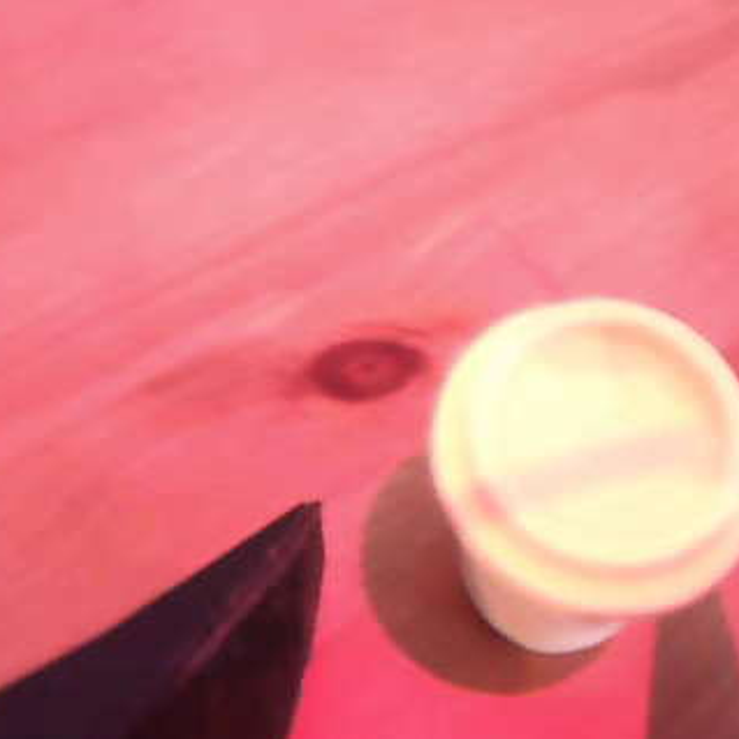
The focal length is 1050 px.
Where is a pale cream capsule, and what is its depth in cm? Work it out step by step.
Location: (598, 450)
Edges: (547, 306), (649, 614)
Apparent size = √((649 - 547)² + (614 - 306)²) = 324 px
Actual size ≈ 3.4 cm
Depth = focal length × actual size / apparent size = 1050 × 3.4 / 324 = 11.0 cm
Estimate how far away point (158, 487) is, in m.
0.143
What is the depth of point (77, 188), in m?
0.169
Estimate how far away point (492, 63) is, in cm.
19.6
